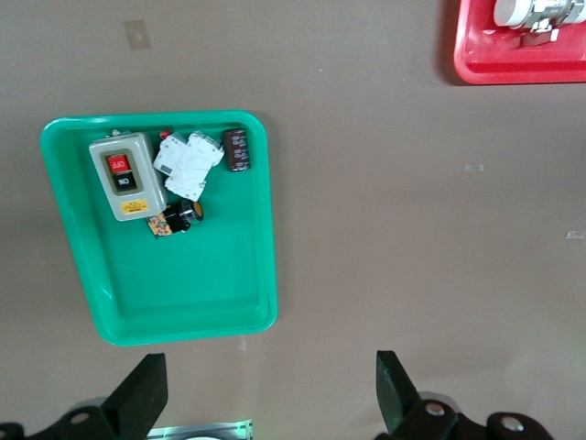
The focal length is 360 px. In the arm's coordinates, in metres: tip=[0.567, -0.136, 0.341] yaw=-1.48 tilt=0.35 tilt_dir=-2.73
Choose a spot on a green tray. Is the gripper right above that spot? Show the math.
Green tray: at (198, 283)
Where the gripper would land: (258, 171)
Offset right in the image ≈ -0.101 m
Offset up in the image ≈ -0.177 m
Image right, in the arm's axes = (cos(yaw), sin(yaw)) = (cos(-1.48), sin(-1.48)) = (0.091, -0.996)
Image up, in the arm's axes = (-sin(yaw), cos(yaw)) = (0.996, 0.091)
Move = offset right × image right + offset up × image up = -0.101 × (0.091, -0.996) + (-0.177) × (0.996, 0.091) = (-0.185, 0.084) m
Target = tip + move = (0.567, -0.136) + (-0.185, 0.084) = (0.382, -0.052) m
Length of the move = √((-0.185)² + 0.084²) = 0.203 m
Lined up (within 0.02 m)? 0.203 ≥ 0.02, so no
